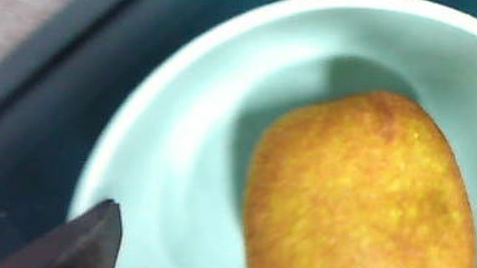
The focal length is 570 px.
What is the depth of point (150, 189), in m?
0.167
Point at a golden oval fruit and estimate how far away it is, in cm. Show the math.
Pixel: (359, 231)
Opposite edges: (244, 245), (473, 224)
Size in the image = √((473 - 244)² + (245 - 224)²) = 230 px
True size ≈ 5.7 cm
Distance = focal length × true size / size in the image = 570 × 5.7 / 230 = 14.1 cm
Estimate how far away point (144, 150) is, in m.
0.153
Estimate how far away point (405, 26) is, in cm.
14.4
